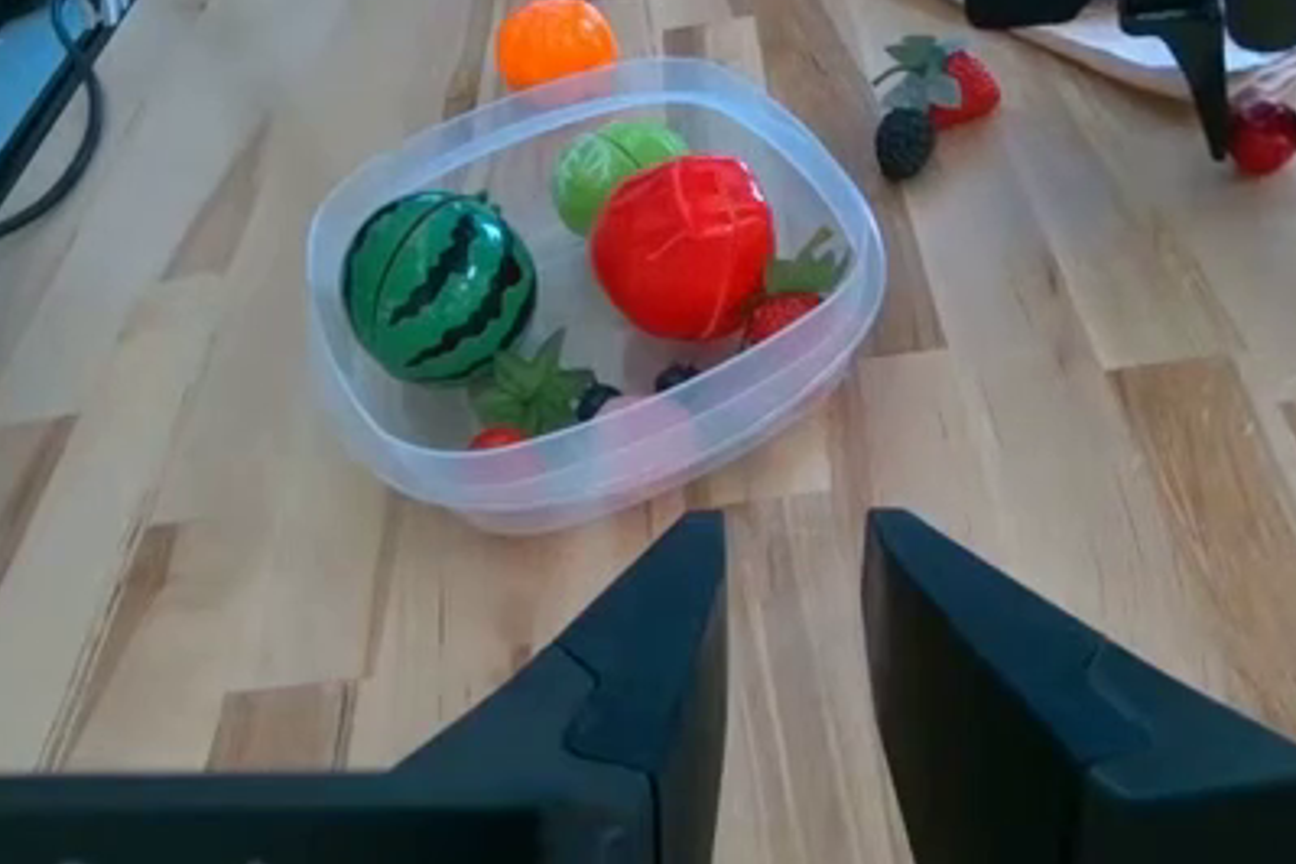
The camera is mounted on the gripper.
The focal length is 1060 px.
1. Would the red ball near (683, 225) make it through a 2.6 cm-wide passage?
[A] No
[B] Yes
[A]
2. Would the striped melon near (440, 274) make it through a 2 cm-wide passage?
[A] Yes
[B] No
[B]
